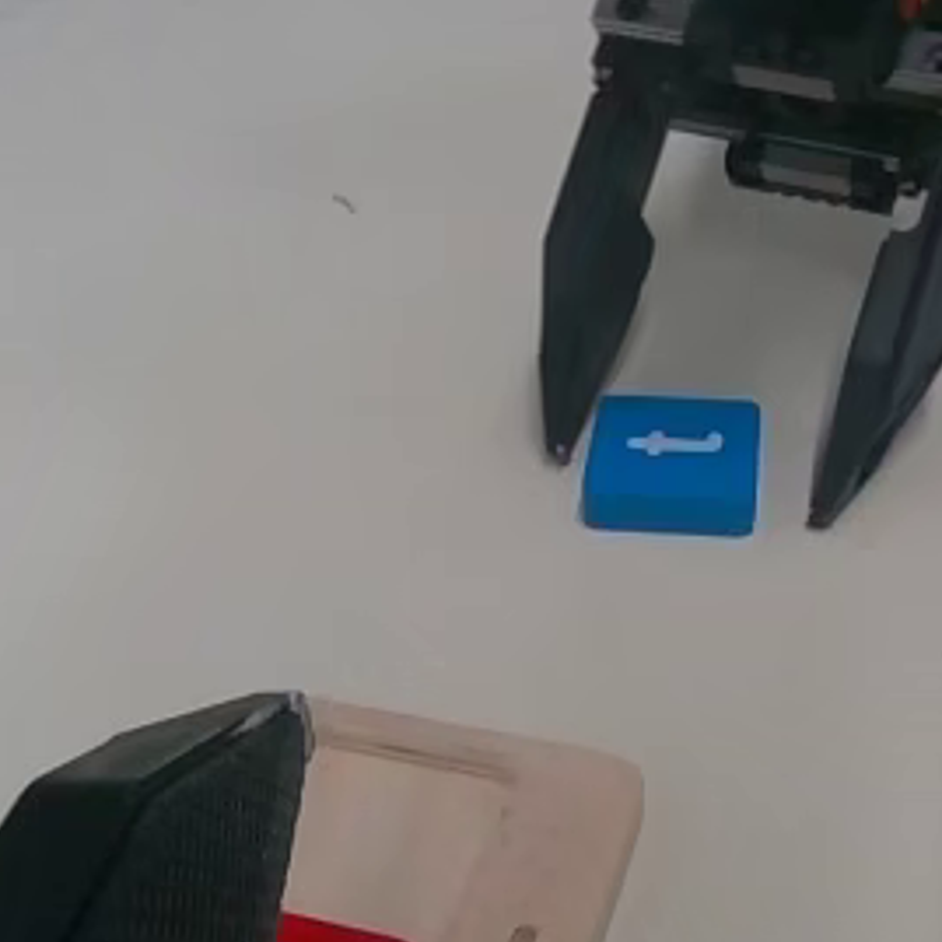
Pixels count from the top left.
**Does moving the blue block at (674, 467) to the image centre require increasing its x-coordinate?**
no

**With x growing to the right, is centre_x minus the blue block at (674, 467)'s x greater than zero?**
no

